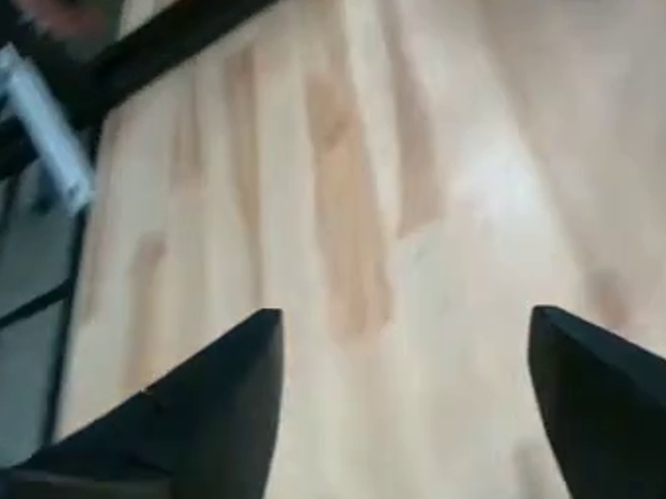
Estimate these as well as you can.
Operator: If I'm looking through this camera, how far away is the point at <262, 427>?
Robot: I'd estimate 9.2 cm.
Operator: In this picture, how far from the camera is the point at <173, 496>?
Robot: 6.0 cm.
Operator: In the actual world, the point at <197, 59> is how far from the point at <262, 427>?
Robot: Close to 54.7 cm.
Operator: Which is more close to camera, the point at <144, 122> or the point at <464, 446>?
Robot: the point at <464, 446>
Operator: I wonder if the point at <197, 59> is further away from the camera than the point at <315, 291>.
Robot: yes
Operator: What is the depth value of the point at <207, 197>?
Robot: Around 48.5 cm.
